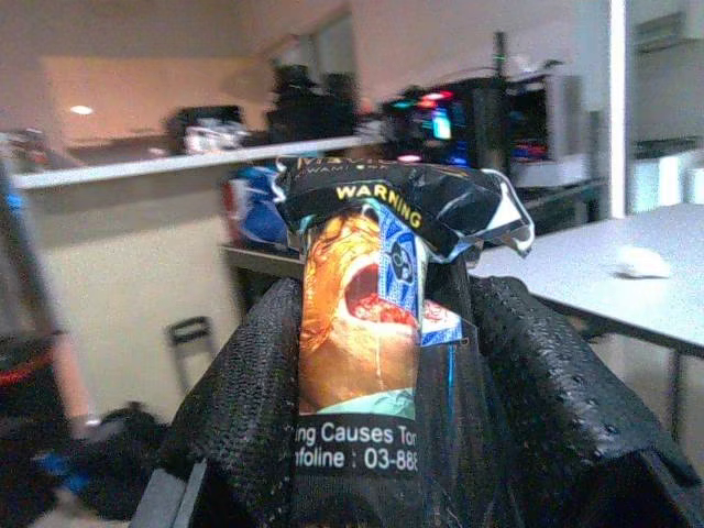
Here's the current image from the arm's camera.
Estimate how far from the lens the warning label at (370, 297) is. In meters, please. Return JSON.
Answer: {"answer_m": 0.082}
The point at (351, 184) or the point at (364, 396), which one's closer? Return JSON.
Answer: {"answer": "point at (364, 396)"}
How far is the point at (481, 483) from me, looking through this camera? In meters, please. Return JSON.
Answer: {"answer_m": 0.074}
